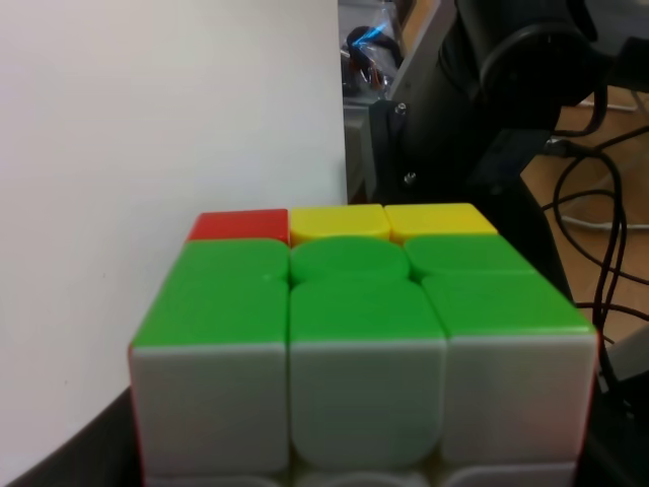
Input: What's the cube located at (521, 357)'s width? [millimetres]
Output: 18 mm
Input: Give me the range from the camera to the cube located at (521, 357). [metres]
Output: 0.073 m
